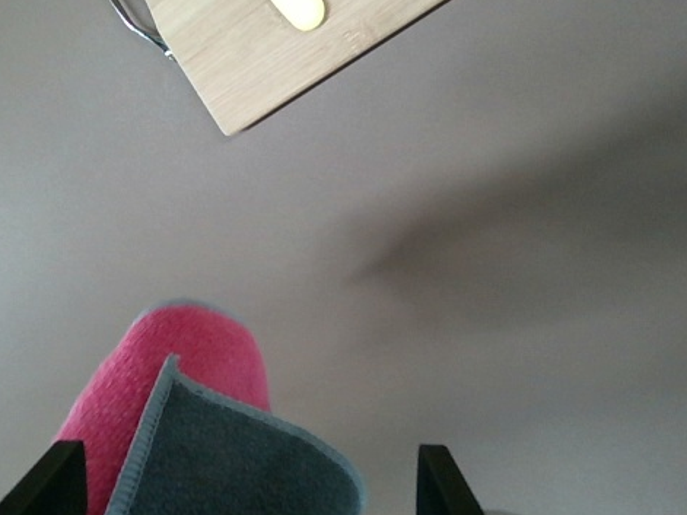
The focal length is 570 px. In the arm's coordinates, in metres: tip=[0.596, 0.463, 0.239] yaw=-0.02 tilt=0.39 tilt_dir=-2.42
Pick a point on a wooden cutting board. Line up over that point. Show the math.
Wooden cutting board: pixel (247, 62)
Going straight down, the gripper lands at: (270, 427)
Offset right in the image ≈ -0.082 m
Offset up in the image ≈ 0.096 m
Image right, in the arm's axes = (cos(yaw), sin(yaw)) = (cos(-0.02), sin(-0.02)) = (1.000, -0.020)
Image up, in the arm's axes = (-sin(yaw), cos(yaw)) = (0.020, 1.000)
Move = offset right × image right + offset up × image up = -0.082 × (1.000, -0.020) + 0.096 × (0.020, 1.000) = (-0.080, 0.098) m
Target = tip + move = (0.596, 0.463) + (-0.080, 0.098) = (0.516, 0.561) m
Length of the move = √((-0.080)² + 0.098²) = 0.127 m
Already lined up (within 0.02 m)? 0.127 ≥ 0.02, so no
